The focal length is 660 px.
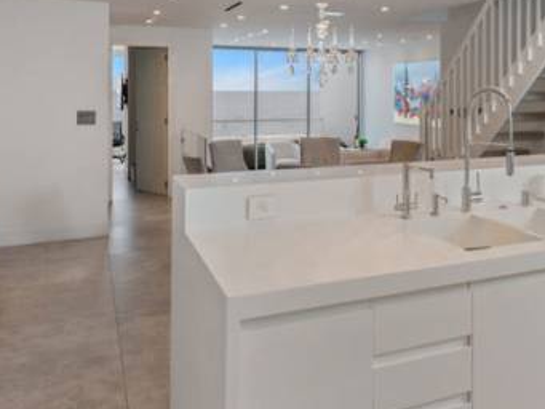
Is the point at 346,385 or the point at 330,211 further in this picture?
the point at 330,211

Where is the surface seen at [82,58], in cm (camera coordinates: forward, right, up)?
(669, -173, 138)

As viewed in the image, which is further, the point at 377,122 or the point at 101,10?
the point at 377,122

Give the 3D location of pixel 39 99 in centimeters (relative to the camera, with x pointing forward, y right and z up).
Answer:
(664, -209, 97)

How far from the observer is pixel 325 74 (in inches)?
303

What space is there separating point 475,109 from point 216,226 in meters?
4.55

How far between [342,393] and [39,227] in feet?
18.3

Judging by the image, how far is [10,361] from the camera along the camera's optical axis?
375 centimetres

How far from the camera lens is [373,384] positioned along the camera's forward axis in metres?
1.76

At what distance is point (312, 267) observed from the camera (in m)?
1.85

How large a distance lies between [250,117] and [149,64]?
3.66 meters

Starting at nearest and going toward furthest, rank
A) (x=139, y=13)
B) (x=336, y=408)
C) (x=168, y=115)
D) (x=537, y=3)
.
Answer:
(x=336, y=408)
(x=537, y=3)
(x=139, y=13)
(x=168, y=115)

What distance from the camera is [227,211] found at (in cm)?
244

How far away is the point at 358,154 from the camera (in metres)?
9.24

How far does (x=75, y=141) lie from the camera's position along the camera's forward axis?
6.79 meters

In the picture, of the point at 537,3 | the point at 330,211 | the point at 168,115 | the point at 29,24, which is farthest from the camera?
the point at 168,115

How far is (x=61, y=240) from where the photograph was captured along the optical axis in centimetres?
684

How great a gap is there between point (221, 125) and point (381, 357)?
1184cm

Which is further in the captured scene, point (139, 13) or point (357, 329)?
point (139, 13)

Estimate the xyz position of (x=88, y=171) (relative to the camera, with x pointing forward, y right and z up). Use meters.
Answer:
(6.87, -1.72, 0.32)

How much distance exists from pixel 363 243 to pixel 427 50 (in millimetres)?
10430

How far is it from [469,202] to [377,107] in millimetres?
11374

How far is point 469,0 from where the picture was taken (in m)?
5.98
